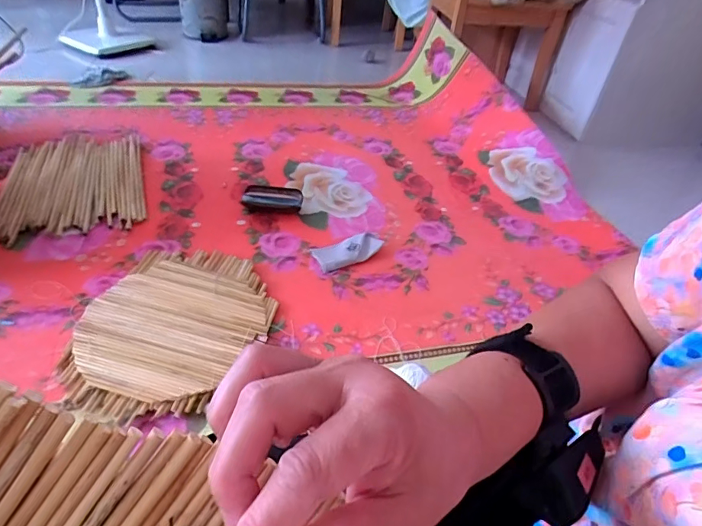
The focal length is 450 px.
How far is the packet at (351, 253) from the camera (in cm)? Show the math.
Endpoints: (316, 262), (383, 240)
Real span: about 17.4 cm
Span in pixels = sqrt((383 - 316)^2 + (262 - 240)^2) = 71 px
Distance from the camera = focal length * real span / span in pixels = 450 * 17.4 / 71 = 110.3 cm
